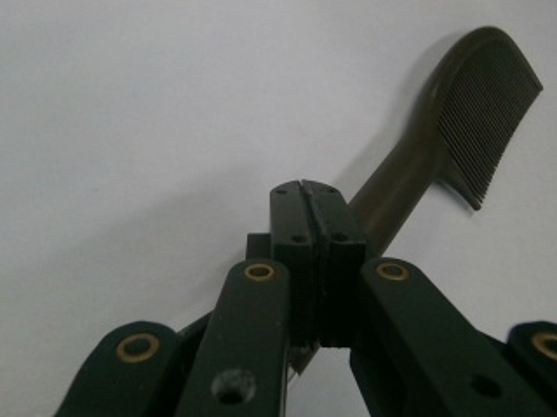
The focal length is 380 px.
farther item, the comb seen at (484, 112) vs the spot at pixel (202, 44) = comb seen at (484, 112)
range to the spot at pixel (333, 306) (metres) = 0.080
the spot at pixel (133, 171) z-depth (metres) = 0.115
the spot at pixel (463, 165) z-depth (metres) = 0.163
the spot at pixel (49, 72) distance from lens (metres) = 0.115
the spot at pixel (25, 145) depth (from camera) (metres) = 0.106
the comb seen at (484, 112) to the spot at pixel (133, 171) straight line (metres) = 0.161
